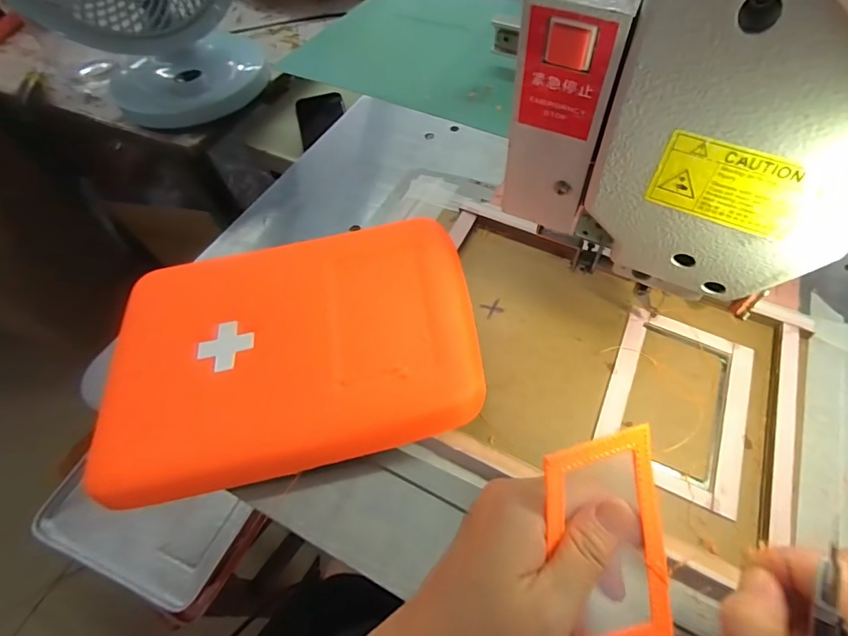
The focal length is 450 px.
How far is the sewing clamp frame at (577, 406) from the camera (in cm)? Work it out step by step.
Opposite edges: (453, 223), (811, 334)
Real size ≈ 27.5 cm
Apparent size = √((811 - 453)² + (334 - 223)²) = 375 px
Distance = focal length × real size / apparent size = 450 × 27.5 / 375 = 33.0 cm
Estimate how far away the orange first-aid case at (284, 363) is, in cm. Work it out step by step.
Opposite edges: (92, 436), (482, 358)
Real size ≈ 29.2 cm
Apparent size = √((482 - 92)² + (436 - 358)²) = 398 px
Distance = focal length × real size / apparent size = 450 × 29.2 / 398 = 33.0 cm
